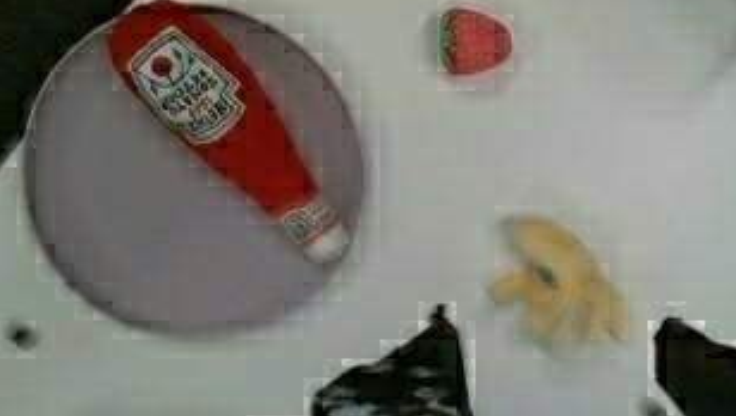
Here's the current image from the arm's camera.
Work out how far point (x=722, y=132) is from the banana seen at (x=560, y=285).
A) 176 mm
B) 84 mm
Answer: A)
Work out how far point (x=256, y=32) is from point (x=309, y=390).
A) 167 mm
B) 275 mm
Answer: B)
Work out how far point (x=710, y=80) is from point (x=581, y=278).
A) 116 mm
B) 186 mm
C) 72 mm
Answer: B)
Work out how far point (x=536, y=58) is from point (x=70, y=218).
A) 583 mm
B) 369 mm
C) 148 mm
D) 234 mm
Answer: B)
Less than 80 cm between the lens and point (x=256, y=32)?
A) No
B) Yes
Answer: B)
